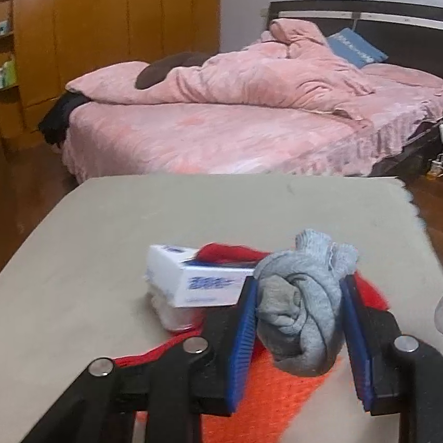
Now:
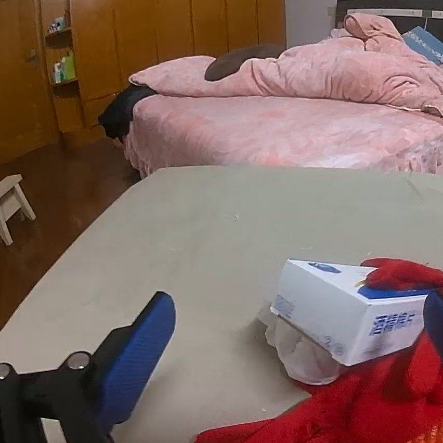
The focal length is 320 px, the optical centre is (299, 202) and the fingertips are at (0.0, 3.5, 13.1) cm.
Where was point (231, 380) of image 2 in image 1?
[129, 332]
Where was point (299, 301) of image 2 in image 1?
[154, 271]
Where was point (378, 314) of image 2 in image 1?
[192, 276]
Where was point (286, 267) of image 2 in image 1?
[149, 250]
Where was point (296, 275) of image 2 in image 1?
[153, 254]
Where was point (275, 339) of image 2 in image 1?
[157, 304]
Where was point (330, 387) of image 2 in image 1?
[184, 332]
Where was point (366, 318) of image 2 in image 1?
[183, 277]
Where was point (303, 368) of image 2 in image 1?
[169, 320]
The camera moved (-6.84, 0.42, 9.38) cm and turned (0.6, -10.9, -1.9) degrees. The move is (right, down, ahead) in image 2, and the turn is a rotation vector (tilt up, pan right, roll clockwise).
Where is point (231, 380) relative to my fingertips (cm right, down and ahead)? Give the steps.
Match in image 1: (129, 332)
Lens distortion: too large to triangulate
Depth by eye ≈ 18.4 cm
Right of the camera ≈ -4.5 cm
Down from the camera ≈ 11.7 cm
Offset = (right, down, depth) - fingertips = (-4.5, 11.7, 18.4) - (0.0, 3.5, 13.1) = (-4.5, 8.2, 5.3) cm
Between the fingers? no
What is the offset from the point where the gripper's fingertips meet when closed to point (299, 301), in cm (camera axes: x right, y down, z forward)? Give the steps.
Match in image 1: (154, 271)
Lens distortion: too large to triangulate
Depth by eye ≈ 15.0 cm
Right of the camera ≈ 0.0 cm
Down from the camera ≈ 4.8 cm
Offset = (right, down, depth) - fingertips = (0.0, 4.8, 15.0) - (0.0, 3.5, 13.1) = (0.0, 1.3, 1.9) cm
Between the fingers? no
